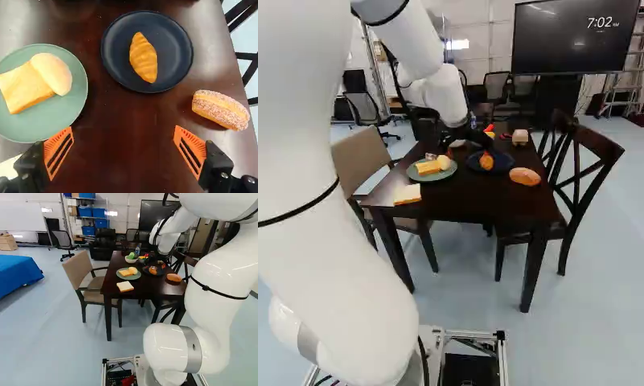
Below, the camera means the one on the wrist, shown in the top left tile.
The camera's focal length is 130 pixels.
the round bun near [53, 72] aperture needed ... 2.3 in
the croissant near [144, 57] width across ... 2.8 in
